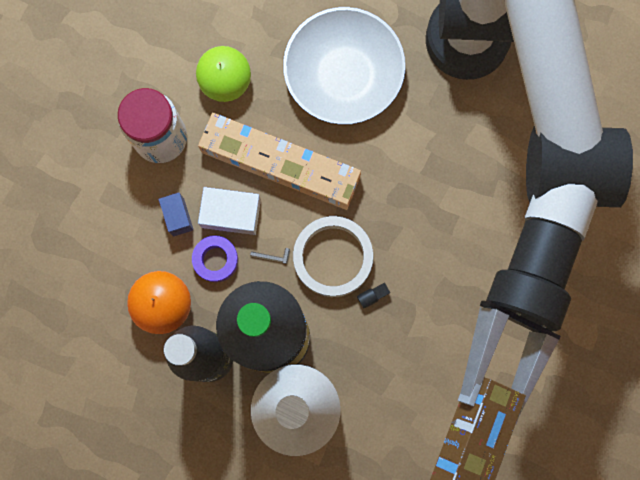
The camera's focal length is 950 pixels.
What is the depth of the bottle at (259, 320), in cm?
93.9
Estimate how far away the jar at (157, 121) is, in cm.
114.0
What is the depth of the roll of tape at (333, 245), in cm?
116.6
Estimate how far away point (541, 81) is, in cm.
91.4
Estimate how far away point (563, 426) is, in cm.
115.5
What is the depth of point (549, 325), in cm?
92.8
